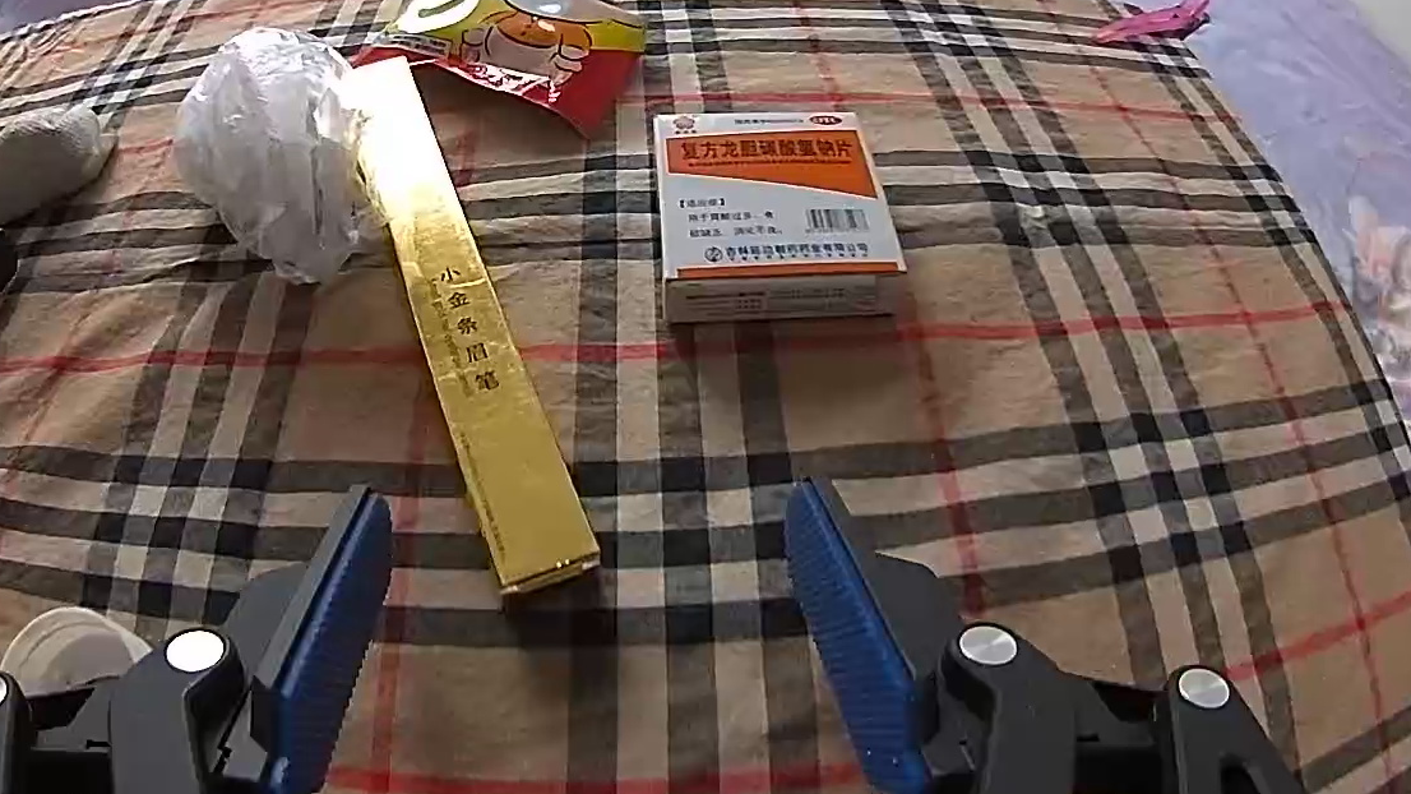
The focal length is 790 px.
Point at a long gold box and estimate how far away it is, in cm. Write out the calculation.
Location: (477, 337)
Opposite edges: (419, 339), (502, 310)
Size in the image = √((502 − 419)² + (339 − 310)²) = 88 px
Real size ≈ 1.7 cm
Distance = focal length × real size / size in the image = 790 × 1.7 / 88 = 15.3 cm
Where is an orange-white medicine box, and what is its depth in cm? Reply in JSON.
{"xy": [777, 209], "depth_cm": 16.0}
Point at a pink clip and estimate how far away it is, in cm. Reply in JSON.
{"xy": [1160, 18], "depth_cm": 24.4}
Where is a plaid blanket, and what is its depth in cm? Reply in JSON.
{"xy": [1045, 478], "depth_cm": 13.3}
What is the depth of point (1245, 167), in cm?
18.7
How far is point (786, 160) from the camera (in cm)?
16.8
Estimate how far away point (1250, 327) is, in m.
0.150
